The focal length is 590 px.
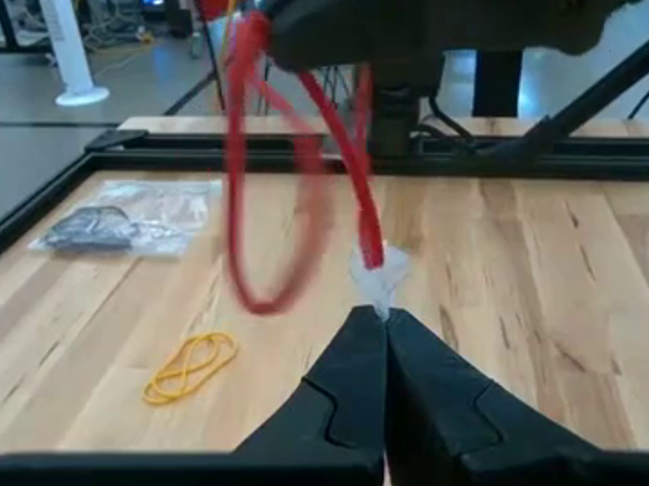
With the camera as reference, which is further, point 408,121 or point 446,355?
point 408,121

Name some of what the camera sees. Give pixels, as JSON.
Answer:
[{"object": "clear bag", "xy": [377, 279]}, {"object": "red rubber band", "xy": [283, 179]}, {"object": "yellow band", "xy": [191, 366]}]

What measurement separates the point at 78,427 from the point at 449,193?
1.366 feet

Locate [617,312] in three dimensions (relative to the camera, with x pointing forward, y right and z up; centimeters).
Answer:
(44.2, 22.3, -5.3)

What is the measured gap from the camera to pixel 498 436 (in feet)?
0.20

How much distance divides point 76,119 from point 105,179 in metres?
2.89

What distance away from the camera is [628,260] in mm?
498

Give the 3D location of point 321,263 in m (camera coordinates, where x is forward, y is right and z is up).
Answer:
(0.525, -0.002, -0.018)

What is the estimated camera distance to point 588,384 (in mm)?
383

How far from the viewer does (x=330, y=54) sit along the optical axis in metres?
0.13

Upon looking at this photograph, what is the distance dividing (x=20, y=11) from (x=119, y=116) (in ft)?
6.08

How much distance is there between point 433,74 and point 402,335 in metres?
0.55

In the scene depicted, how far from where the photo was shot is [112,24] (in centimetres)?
472.2

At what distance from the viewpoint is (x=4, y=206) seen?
2444mm

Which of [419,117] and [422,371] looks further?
[419,117]

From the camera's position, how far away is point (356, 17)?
12.6 cm

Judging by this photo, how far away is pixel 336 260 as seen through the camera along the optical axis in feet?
1.73

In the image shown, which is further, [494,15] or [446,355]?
[494,15]
